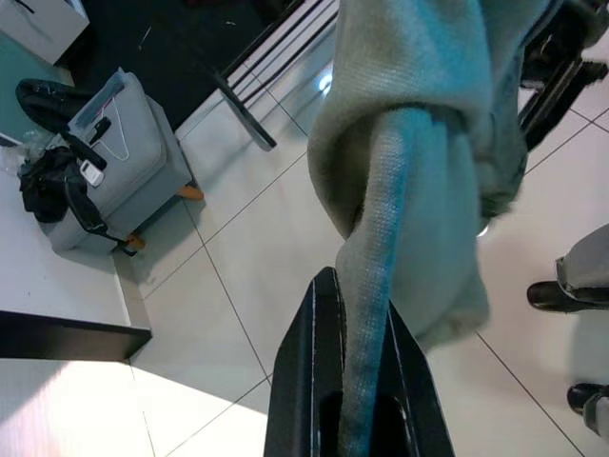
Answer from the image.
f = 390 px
As seen in the photo, which lies farther from the camera: the surface at (138, 387) or the surface at (269, 113)?
A: the surface at (138, 387)
B: the surface at (269, 113)
B
depth from camera for the surface at (215, 424)
A: 227 cm
B: 109 cm
B
Who's farther from the camera here, the surface at (342, 133) or the surface at (346, 227)?
A: the surface at (346, 227)
B: the surface at (342, 133)
A
